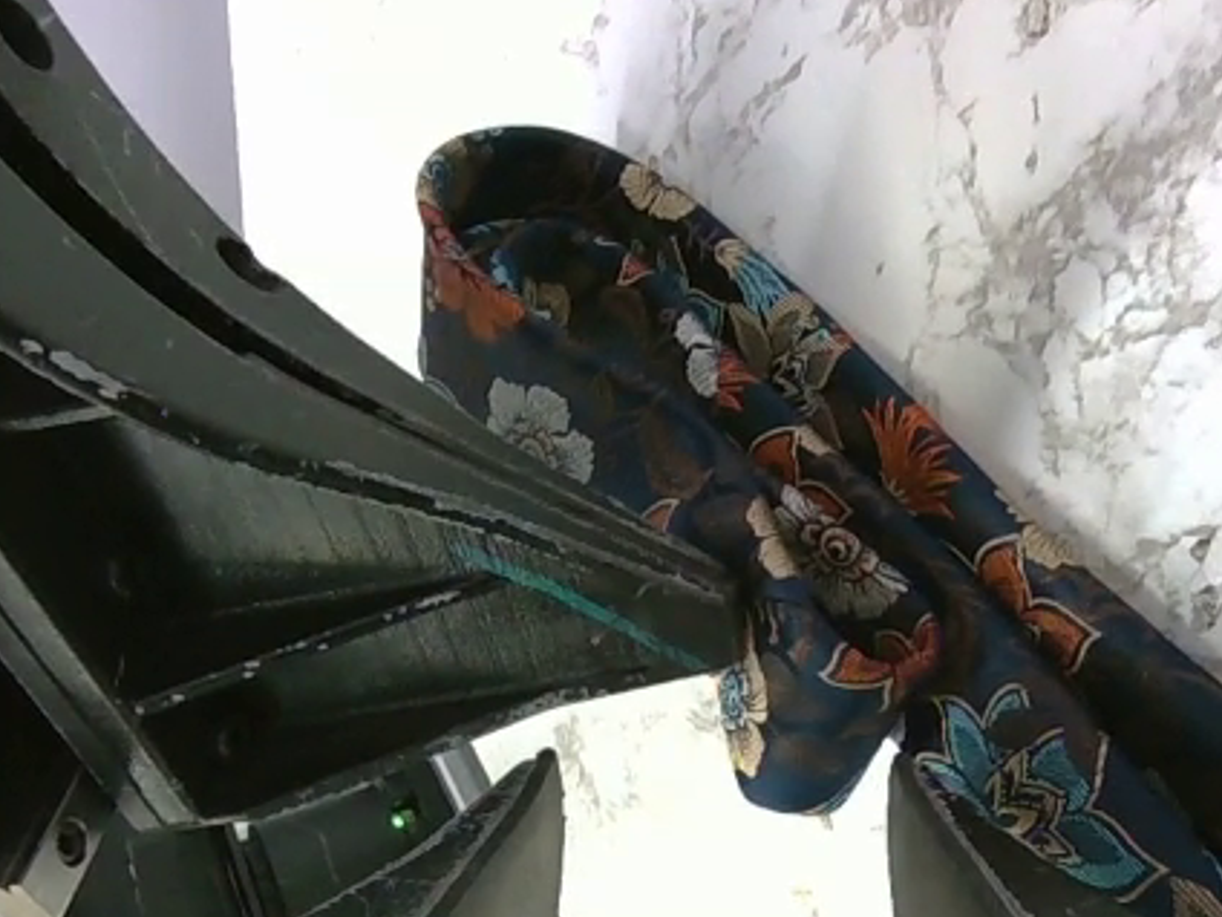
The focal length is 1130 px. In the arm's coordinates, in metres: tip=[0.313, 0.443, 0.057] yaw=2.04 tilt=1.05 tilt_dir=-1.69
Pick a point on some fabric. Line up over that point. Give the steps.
Fabric: pixel (632, 301)
Where the gripper would land: (817, 754)
Offset right in the image ≈ -0.073 m
Offset up in the image ≈ 0.056 m
Image right, in the arm's axes = (cos(yaw), sin(yaw)) = (cos(2.04), sin(2.04)) = (-0.452, 0.892)
Image up, in the arm's axes = (-sin(yaw), cos(yaw)) = (-0.892, -0.452)
Move = offset right × image right + offset up × image up = -0.073 × (-0.452, 0.892) + 0.056 × (-0.892, -0.452) = (-0.017, -0.090) m
Goal = tip + move = (0.313, 0.443) + (-0.017, -0.090) = (0.296, 0.353) m
Length of the move = √((-0.017)² + (-0.090)²) = 0.092 m
Lined up before moving (within 0.02 m)? 0.092 ≥ 0.02, so no
